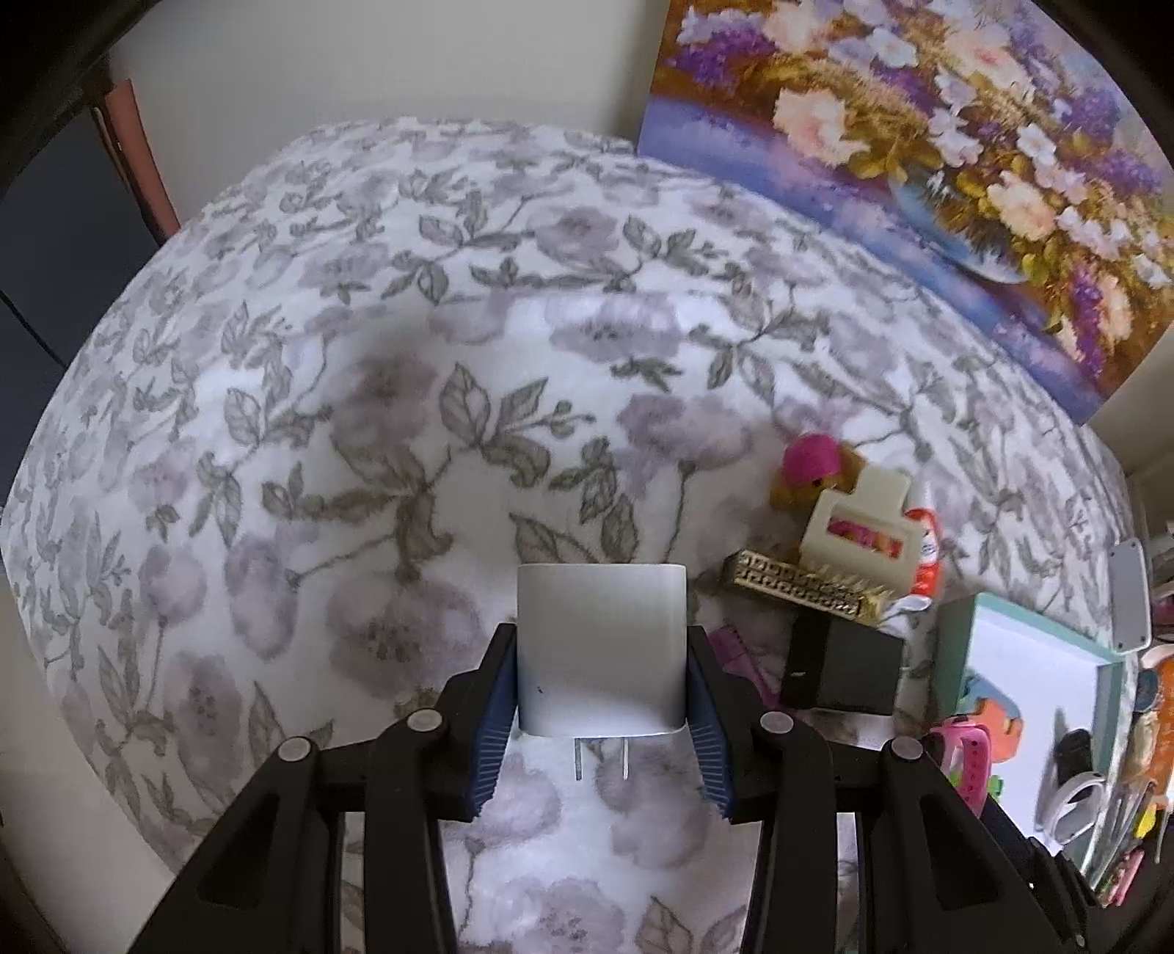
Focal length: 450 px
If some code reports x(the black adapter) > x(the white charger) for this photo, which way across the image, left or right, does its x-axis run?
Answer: right
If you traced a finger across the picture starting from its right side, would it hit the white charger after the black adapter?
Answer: yes
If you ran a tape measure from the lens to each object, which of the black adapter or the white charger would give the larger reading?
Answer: the black adapter
